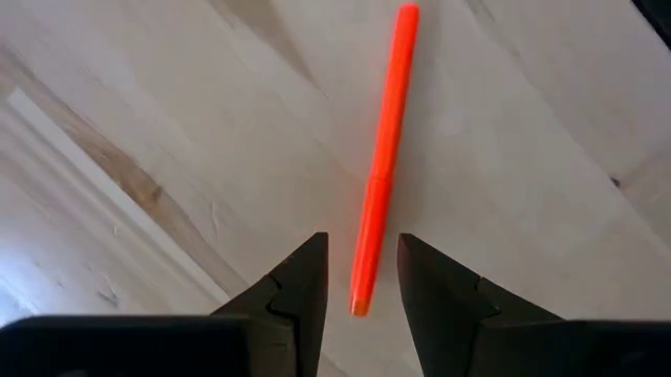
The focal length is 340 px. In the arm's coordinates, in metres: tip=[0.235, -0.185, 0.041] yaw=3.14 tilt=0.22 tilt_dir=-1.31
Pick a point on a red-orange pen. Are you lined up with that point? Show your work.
Red-orange pen: at (381, 178)
Spot straight below the gripper: (366, 221)
Gap right in the image ≈ 0.006 m
Gap up in the image ≈ 0.019 m
Image right, in the arm's axes = (cos(yaw), sin(yaw)) = (cos(3.14), sin(3.14)) = (-1.000, 0.002)
Image up, in the arm's axes = (-sin(yaw), cos(yaw)) = (-0.002, -1.000)
Move = gap right · image right + gap up · image up = 0.006 · (-1.000, 0.002) + 0.019 · (-0.002, -1.000) = (-0.006, -0.019) m
Goal = tip + move = (0.235, -0.185) + (-0.006, -0.019) = (0.229, -0.204) m
Distance to move = √((-0.006)² + (-0.019)²) = 0.01992 m
Lined up (within 0.02 m)? 0.01992 < 0.02, so yes
